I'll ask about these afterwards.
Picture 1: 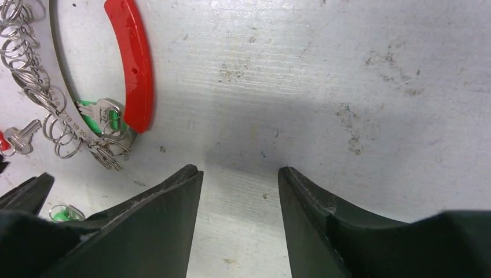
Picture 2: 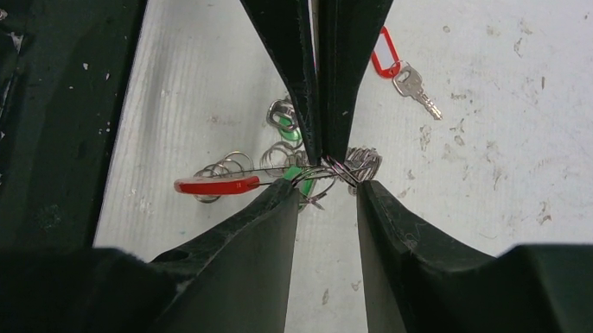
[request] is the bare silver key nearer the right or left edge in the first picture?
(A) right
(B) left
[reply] B
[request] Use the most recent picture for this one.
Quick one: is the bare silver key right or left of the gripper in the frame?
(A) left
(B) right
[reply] B
